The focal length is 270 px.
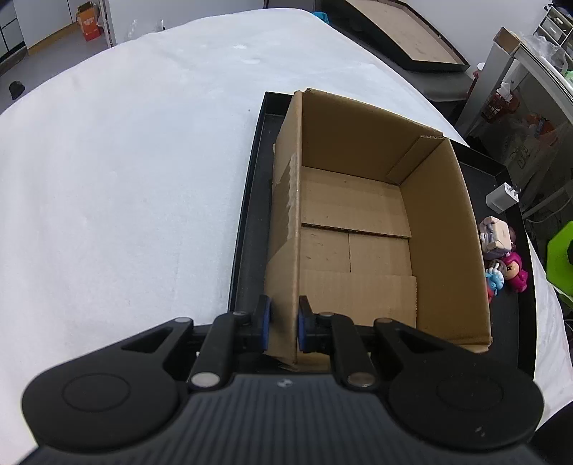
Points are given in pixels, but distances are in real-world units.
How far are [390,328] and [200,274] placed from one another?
0.175 metres

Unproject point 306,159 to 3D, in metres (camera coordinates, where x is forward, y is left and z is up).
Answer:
(0.248, -0.022, 0.076)

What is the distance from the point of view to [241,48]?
1.244 feet

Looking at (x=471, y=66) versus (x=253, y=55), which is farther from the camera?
(x=471, y=66)

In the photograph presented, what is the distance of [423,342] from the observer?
0.077 m

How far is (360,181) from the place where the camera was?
0.260 meters

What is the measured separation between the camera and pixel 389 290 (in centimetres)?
22.0

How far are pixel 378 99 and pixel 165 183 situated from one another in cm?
34.1

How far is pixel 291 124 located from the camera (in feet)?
0.585

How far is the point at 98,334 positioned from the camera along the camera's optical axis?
0.186m

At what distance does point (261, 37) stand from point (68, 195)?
1.424ft

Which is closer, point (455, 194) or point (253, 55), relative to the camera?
point (455, 194)

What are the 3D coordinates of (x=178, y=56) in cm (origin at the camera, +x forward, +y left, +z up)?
(35.4, 18.0, 31.3)

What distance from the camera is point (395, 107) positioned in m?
0.366

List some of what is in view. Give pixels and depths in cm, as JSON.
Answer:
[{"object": "open cardboard box", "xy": [362, 228], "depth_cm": 23.9}, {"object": "white cloth-covered table", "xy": [125, 160], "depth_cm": 25.8}, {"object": "black tray", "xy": [247, 200], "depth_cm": 24.3}]

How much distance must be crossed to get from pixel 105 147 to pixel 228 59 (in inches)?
9.60

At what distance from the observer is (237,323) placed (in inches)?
3.89
